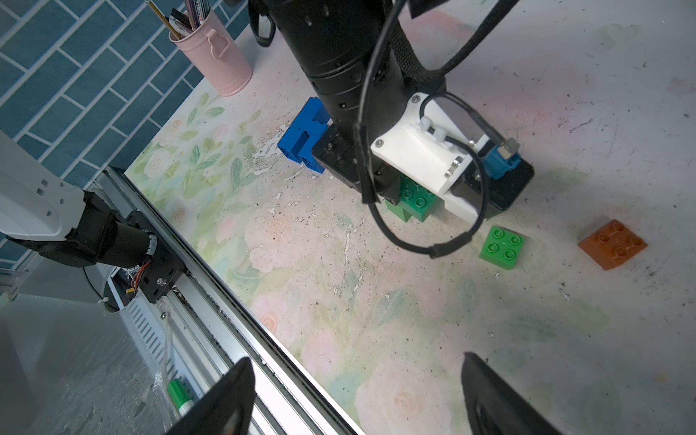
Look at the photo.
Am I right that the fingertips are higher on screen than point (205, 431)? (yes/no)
Yes.
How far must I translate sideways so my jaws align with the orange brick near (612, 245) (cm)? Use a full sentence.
The left/right displacement of the orange brick near (612, 245) relative to the tool tip is 23.8 cm right.
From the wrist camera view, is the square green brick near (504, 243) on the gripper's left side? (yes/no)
no
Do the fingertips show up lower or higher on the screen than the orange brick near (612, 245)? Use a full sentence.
The fingertips are lower in the image.
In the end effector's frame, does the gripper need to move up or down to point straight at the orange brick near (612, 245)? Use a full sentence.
To aim directly at the orange brick near (612, 245), the end effector must shift, in its own frame, down.
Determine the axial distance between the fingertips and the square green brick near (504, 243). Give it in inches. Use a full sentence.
The gripper's remaining advance to be level with the square green brick near (504, 243) is 6.1 in.
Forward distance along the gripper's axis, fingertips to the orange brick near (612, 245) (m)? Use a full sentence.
Only counting the approach direction, the orange brick near (612, 245) is forward of the fingertip plane by 0.132 m.
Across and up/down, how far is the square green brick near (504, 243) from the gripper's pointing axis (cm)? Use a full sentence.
In the gripper's own frame, pointing the fingers straight at the square green brick near (504, 243) calls for a shift of 15.5 cm right and 4.1 cm down.
